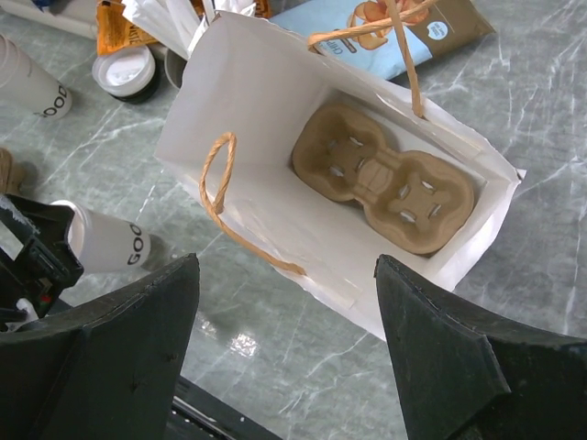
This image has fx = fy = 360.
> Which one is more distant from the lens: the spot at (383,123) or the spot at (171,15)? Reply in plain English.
I'd go with the spot at (383,123).
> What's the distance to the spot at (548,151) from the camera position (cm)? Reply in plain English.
Looks like 44.5 centimetres.
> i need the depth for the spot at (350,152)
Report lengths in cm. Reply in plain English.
Estimated at 46.4 centimetres.
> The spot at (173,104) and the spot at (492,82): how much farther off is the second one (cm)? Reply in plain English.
The gap is 23.0 centimetres.
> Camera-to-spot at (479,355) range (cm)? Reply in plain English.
About 6.4 centimetres.
